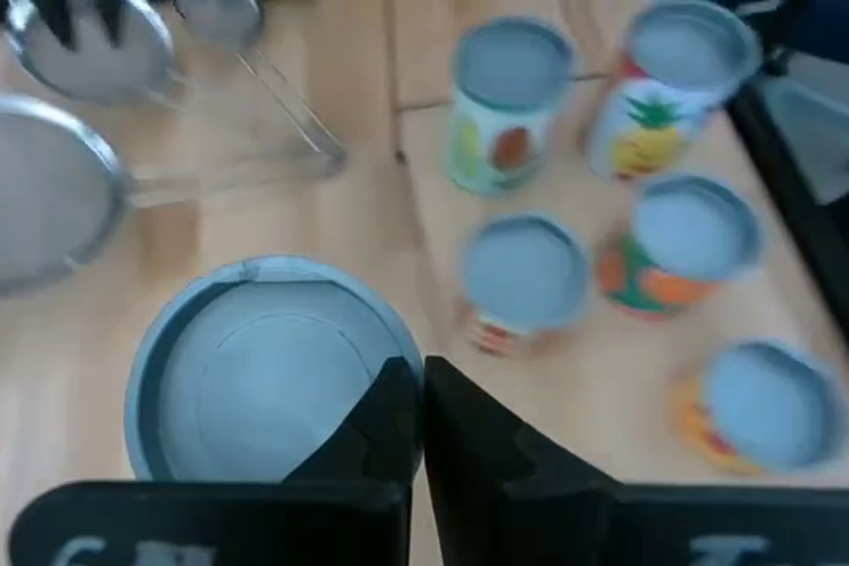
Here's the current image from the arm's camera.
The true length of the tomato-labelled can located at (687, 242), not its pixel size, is 8 cm.
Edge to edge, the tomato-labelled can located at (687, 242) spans 5 cm.
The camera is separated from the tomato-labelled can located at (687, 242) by 26 cm.
